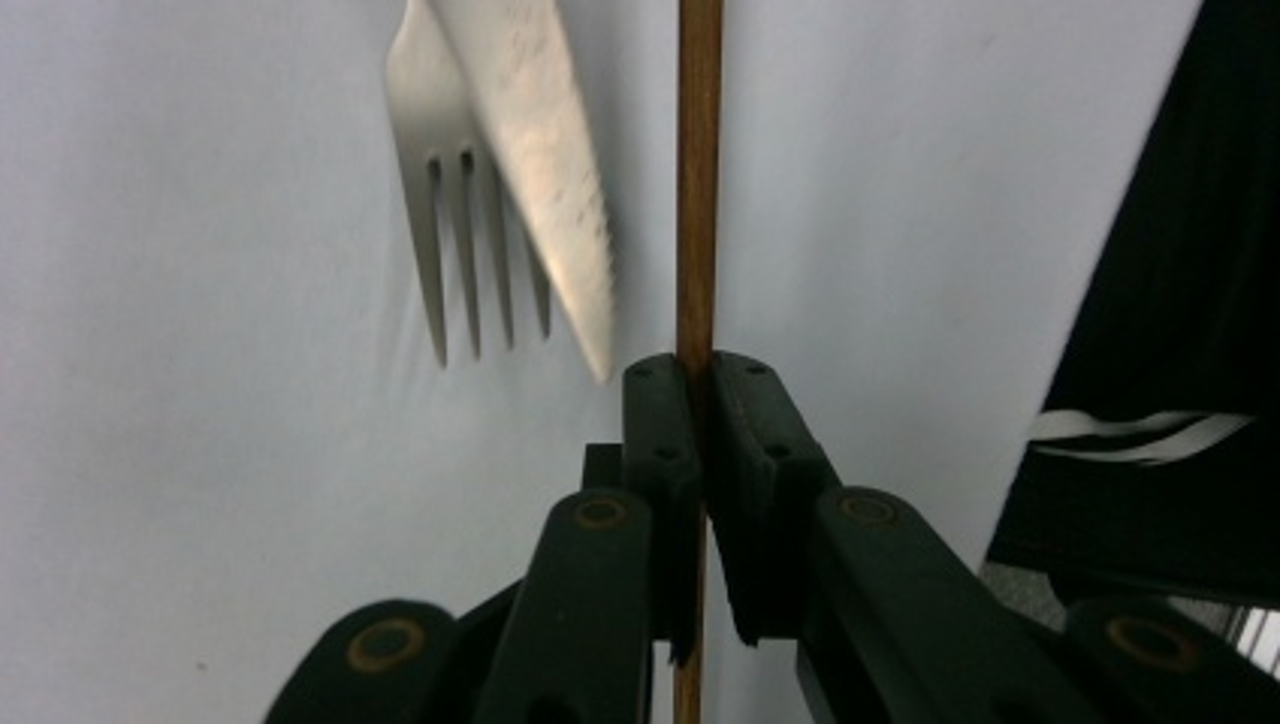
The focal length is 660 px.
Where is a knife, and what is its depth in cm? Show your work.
Location: (505, 34)
Edge pixels: (511, 194), (593, 162)
Apparent size = √((593 − 511)² + (194 − 162)²) = 88 px
Actual size ≈ 1.3 cm
Distance = focal length × actual size / apparent size = 660 × 1.3 / 88 = 9.8 cm
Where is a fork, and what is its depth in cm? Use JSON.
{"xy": [451, 179], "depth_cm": 11.2}
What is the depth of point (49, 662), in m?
0.125
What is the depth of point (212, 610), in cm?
12.5
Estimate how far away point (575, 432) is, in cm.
12.3
